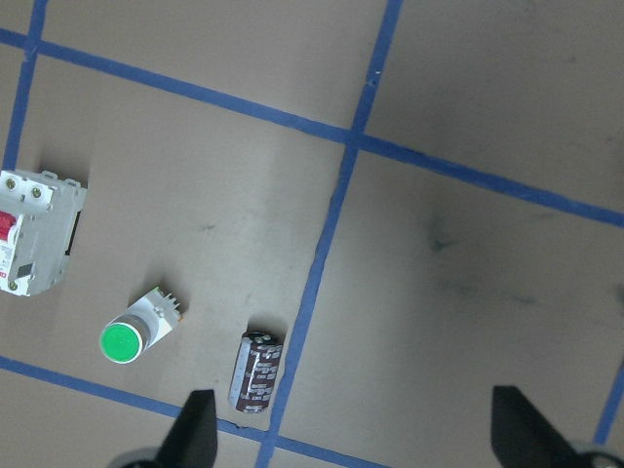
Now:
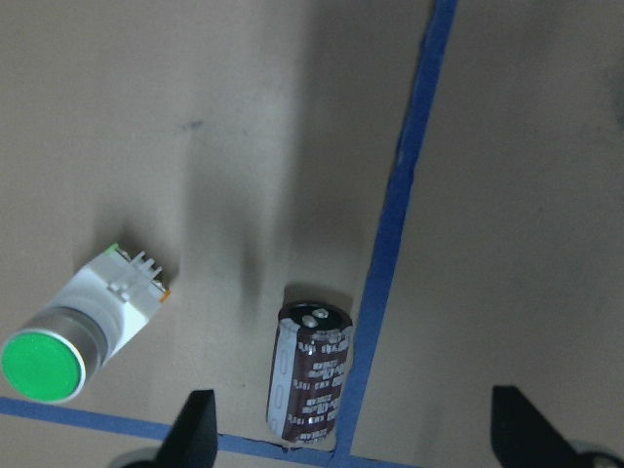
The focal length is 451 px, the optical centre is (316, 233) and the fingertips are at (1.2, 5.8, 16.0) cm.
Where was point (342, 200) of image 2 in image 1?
[284, 275]
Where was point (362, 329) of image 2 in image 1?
[290, 352]
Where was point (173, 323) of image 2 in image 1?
[181, 337]
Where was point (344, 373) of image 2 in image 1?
[276, 375]
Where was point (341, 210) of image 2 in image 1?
[283, 280]
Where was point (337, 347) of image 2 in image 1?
[272, 355]
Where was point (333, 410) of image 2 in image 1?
[267, 395]
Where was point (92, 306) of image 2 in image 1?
[145, 317]
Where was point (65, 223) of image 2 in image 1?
[129, 273]
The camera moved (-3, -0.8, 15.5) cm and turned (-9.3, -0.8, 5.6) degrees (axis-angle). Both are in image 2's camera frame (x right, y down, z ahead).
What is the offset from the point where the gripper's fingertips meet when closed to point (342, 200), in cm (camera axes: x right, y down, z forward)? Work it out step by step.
Same point in image 1: (284, 275)
Lens distortion: small
With the camera's turn undone = (284, 275) rotated by (9.3, 0.8, -5.6) degrees = (291, 204)
Disparity in x = 291 - 342 = -51 px
Pixels from centre = 291 - 316 = -25 px
Depth = (focal length × move right - pixels from centre × move ahead) / disparity = (451 × (-3) - (-25) × 15.5) / (-51) = (-1353 - (-387.5)) / (-51) = -965.5 / (-51) = 18.9 cm
Right of the camera = (x - centre x) × depth / focal length = (342 - 316) × 18.9 / 451 = 1.1 cm
Down from the camera = (y - centre y) × depth / focal length = (200 - 233) × 18.9 / 451 = -1.4 cm
Offset = (right, down, depth) - fingertips = (1.1, -1.4, 18.9) - (1.2, 5.8, 16.0) = (-0.1, -7.2, 2.9) cm
Is that point where the fingertips would close? no
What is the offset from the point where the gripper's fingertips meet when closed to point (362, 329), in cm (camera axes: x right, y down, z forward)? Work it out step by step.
Same point in image 1: (290, 352)
Lens distortion: small
With the camera's turn undone = (290, 352) rotated by (9.3, 0.8, -5.6) degrees = (305, 278)
Disparity in x = 305 - 362 = -57 px
Pixels from centre = 305 - 316 = -11 px
Depth = (focal length × move right - pixels from centre × move ahead) / disparity = (451 × (-3) - (-11) × 15.5) / (-57) = (-1353 - (-170.5)) / (-57) = -1182.5 / (-57) = 20.7 cm
Right of the camera = (x - centre x) × depth / focal length = (362 - 316) × 20.7 / 451 = 2.1 cm
Down from the camera = (y - centre y) × depth / focal length = (329 - 233) × 20.7 / 451 = 4.4 cm
Offset = (right, down, depth) - fingertips = (2.1, 4.4, 20.7) - (1.2, 5.8, 16.0) = (0.9, -1.4, 4.7) cm
Is that point where the fingertips would close? no
